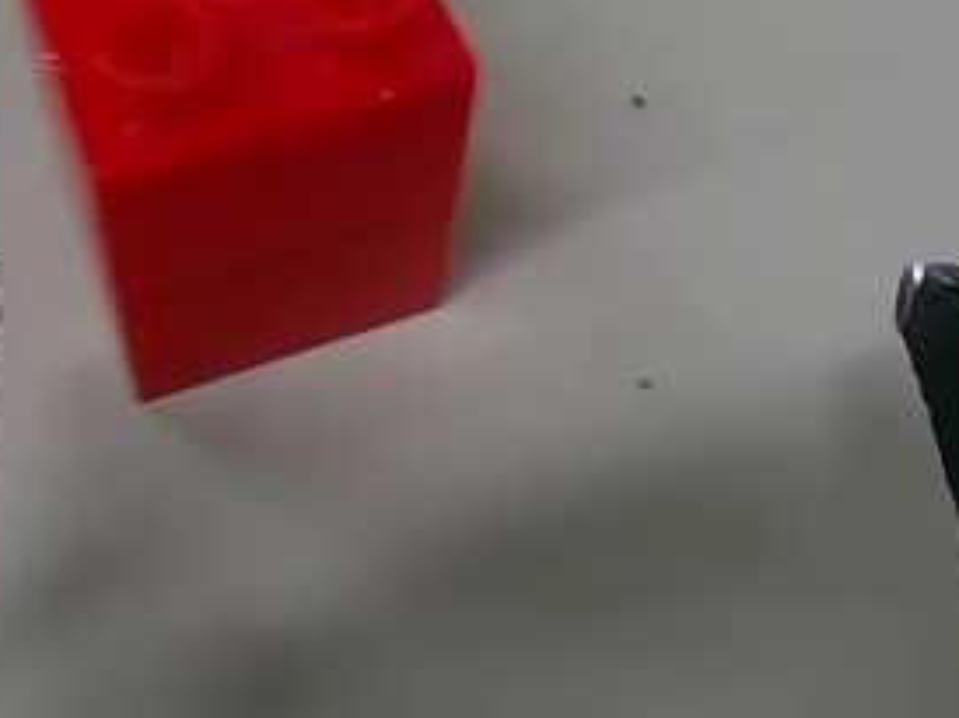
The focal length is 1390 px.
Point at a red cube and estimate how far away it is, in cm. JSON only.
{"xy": [257, 61], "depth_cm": 10.3}
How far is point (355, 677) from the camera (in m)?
0.107
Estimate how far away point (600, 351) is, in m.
0.124
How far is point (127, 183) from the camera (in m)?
0.097
